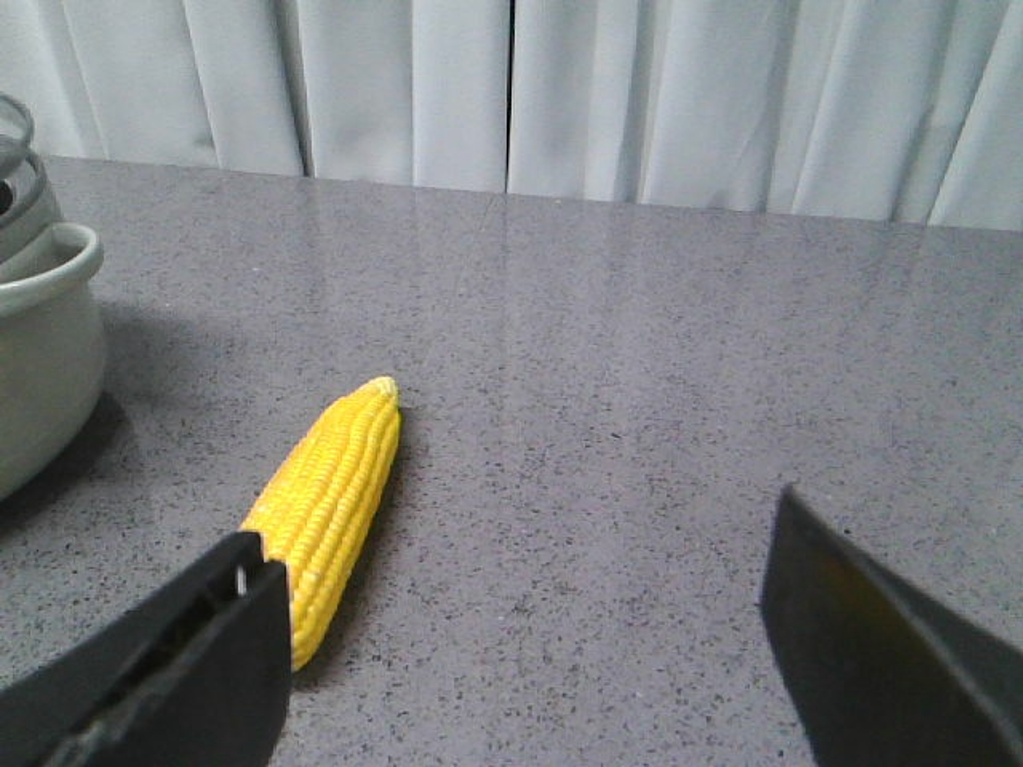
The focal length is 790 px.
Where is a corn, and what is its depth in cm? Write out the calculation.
Location: (328, 504)
Edge pixels: (264, 491), (367, 534)
Span in pixels = sqrt((367 - 264)^2 + (534 - 491)^2) = 112 px
True span ≈ 4.8 cm
Distance = focal length * true span / span in pixels = 790 * 4.8 / 112 = 33.9 cm
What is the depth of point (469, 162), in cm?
74.8
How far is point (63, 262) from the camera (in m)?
0.373
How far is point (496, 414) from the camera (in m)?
0.462
